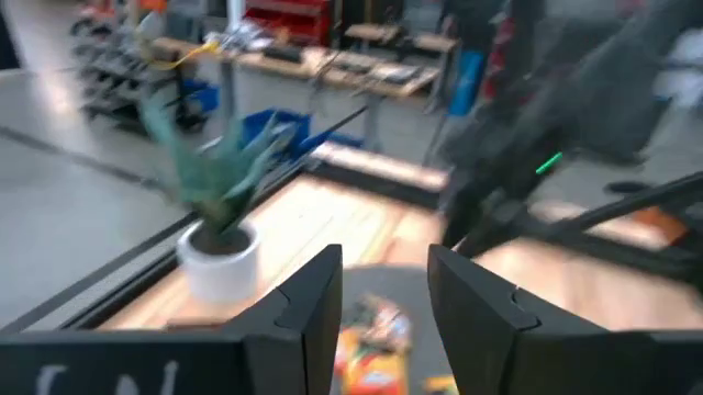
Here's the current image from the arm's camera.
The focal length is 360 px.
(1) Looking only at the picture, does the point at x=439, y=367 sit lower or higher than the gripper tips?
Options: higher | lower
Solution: lower
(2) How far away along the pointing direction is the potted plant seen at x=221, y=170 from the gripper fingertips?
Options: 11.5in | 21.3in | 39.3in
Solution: 11.5in
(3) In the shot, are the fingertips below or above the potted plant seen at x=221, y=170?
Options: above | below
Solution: below
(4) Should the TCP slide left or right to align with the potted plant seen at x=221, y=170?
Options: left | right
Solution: left
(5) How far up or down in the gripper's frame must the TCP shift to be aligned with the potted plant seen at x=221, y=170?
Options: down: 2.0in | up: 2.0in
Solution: down: 2.0in
